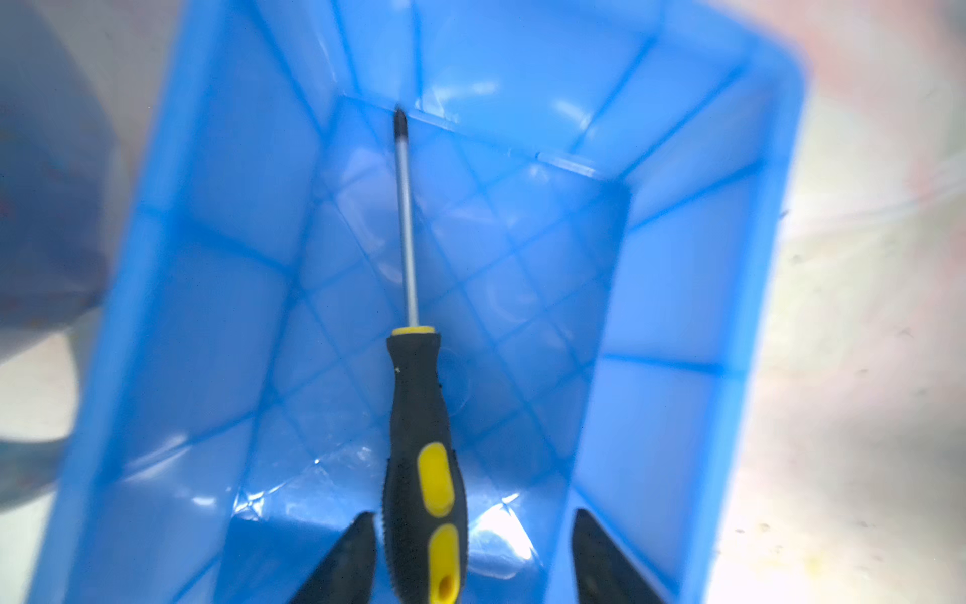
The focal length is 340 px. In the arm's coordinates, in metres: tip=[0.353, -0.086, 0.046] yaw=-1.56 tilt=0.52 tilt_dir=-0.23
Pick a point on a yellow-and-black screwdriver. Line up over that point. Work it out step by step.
Yellow-and-black screwdriver: at (424, 492)
Going straight down, the gripper lands at: (475, 505)
Error right in the image ≈ -0.014 m
Error up in the image ≈ 0.007 m
Image right, in the arm's axes = (cos(yaw), sin(yaw)) = (cos(-1.56), sin(-1.56)) = (0.011, -1.000)
Image up, in the arm's axes = (-sin(yaw), cos(yaw)) = (1.000, 0.011)
Move = error right × image right + error up × image up = -0.014 × (0.011, -1.000) + 0.007 × (1.000, 0.011) = (0.007, 0.014) m
Goal = tip + move = (0.353, -0.086) + (0.007, 0.014) = (0.360, -0.072) m
Distance to move = √(0.007² + 0.014²) = 0.016 m
Lined up already (within 0.02 m)? 0.016 < 0.02, so yes
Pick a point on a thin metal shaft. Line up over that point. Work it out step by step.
Thin metal shaft: at (400, 129)
Going straight down, the gripper lands at: (475, 505)
Error right in the image ≈ -0.023 m
Error up in the image ≈ 0.113 m
Image right, in the arm's axes = (cos(yaw), sin(yaw)) = (cos(-1.56), sin(-1.56)) = (0.011, -1.000)
Image up, in the arm's axes = (-sin(yaw), cos(yaw)) = (1.000, 0.011)
Move = error right × image right + error up × image up = -0.023 × (0.011, -1.000) + 0.113 × (1.000, 0.011) = (0.113, 0.024) m
Goal = tip + move = (0.353, -0.086) + (0.113, 0.024) = (0.466, -0.062) m
Distance to move = √(0.113² + 0.024²) = 0.116 m
Lined up already (within 0.02 m)? 0.116 ≥ 0.02, so no
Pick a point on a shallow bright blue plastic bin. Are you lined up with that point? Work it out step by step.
Shallow bright blue plastic bin: at (605, 122)
Going straight down, the gripper lands at: (475, 505)
Error right in the image ≈ 0.042 m
Error up in the image ≈ 0.107 m
Image right, in the arm's axes = (cos(yaw), sin(yaw)) = (cos(-1.56), sin(-1.56)) = (0.011, -1.000)
Image up, in the arm's axes = (-sin(yaw), cos(yaw)) = (1.000, 0.011)
Move = error right × image right + error up × image up = 0.042 × (0.011, -1.000) + 0.107 × (1.000, 0.011) = (0.107, -0.041) m
Goal = tip + move = (0.353, -0.086) + (0.107, -0.041) = (0.460, -0.127) m
Distance to move = √(0.107² + (-0.041)²) = 0.115 m
Lined up (within 0.02 m)? 0.115 ≥ 0.02, so no
